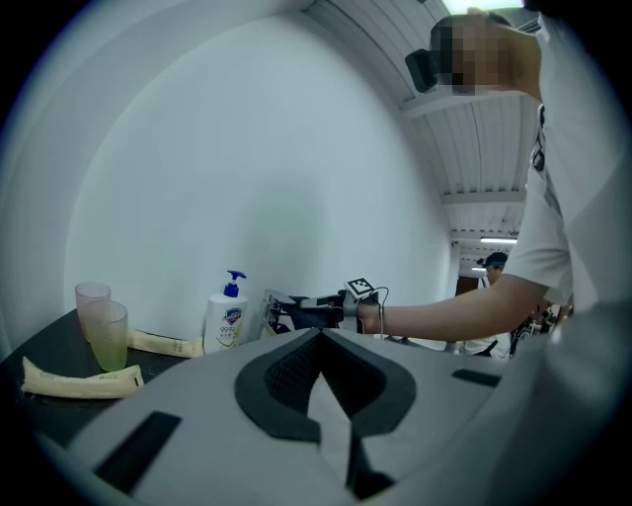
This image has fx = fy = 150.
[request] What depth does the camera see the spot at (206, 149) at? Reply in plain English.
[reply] The spot at (206, 149) appears at a camera distance of 11.1 inches.
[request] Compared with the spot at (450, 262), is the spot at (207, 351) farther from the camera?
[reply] no
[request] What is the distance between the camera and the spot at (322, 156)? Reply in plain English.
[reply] The spot at (322, 156) appears at a camera distance of 19.5 inches.
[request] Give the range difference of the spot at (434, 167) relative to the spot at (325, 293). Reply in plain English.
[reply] The range offset of the spot at (434, 167) beyond the spot at (325, 293) is 39.8 inches.
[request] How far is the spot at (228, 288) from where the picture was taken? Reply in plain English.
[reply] Measured from the camera, the spot at (228, 288) is 11.5 inches away.
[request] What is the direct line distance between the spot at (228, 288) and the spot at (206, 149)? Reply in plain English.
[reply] In the real scene, the spot at (228, 288) and the spot at (206, 149) are separated by 13.7 inches, point to point.
